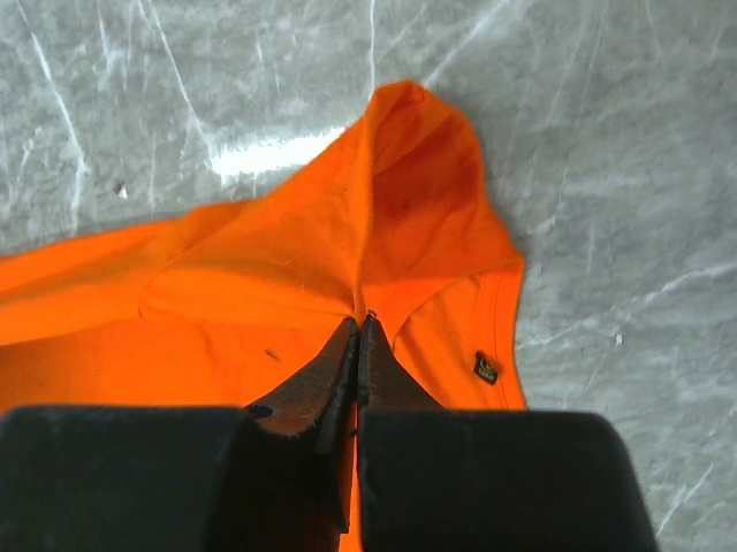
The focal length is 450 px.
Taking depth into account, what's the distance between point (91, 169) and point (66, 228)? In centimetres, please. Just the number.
6.2
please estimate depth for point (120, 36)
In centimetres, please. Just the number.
30.9
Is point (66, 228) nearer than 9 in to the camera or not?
No.
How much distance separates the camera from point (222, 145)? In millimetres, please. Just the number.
311
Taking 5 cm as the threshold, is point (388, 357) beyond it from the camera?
Yes.
